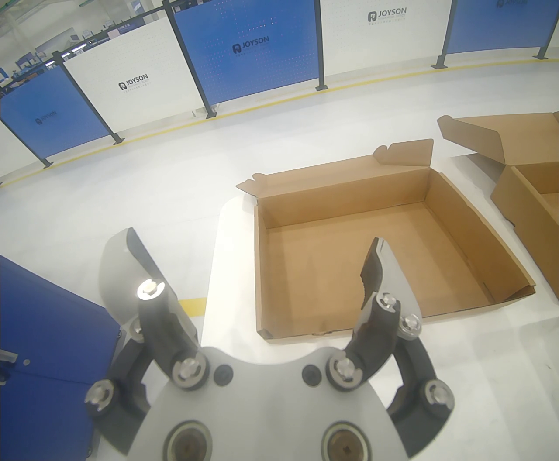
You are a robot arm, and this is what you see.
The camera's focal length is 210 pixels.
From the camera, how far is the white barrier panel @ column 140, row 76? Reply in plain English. The depth is 236.2 cm.
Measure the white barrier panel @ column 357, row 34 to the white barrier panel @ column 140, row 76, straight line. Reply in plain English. My estimate is 255.3 cm.
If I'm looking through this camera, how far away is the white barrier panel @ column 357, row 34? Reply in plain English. The camera is 219.6 cm from the white barrier panel @ column 357, row 34.
